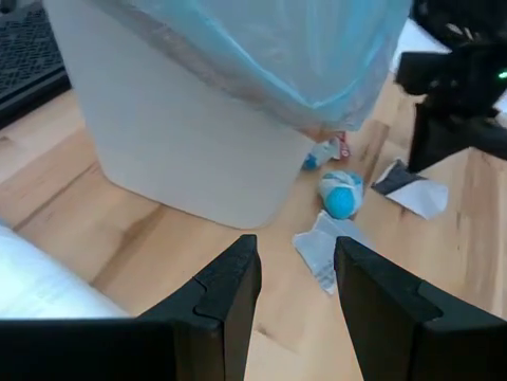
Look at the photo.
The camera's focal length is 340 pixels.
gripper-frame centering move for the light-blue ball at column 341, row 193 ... 6.5cm right, then 6.6cm down
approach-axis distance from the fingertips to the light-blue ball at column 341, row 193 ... 24.2cm
